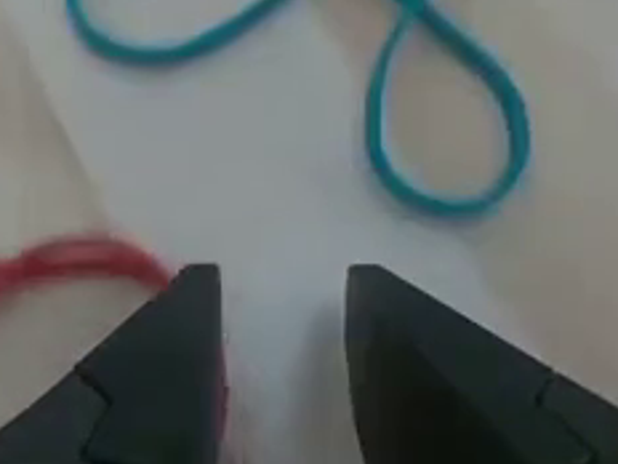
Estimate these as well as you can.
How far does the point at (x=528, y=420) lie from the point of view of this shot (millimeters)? 71
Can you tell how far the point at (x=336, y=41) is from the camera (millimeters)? 134
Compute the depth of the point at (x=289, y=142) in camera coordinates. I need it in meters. 0.129
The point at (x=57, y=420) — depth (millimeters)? 65
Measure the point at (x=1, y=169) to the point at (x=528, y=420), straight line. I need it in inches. 3.3
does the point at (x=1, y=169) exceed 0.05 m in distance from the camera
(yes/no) Yes.
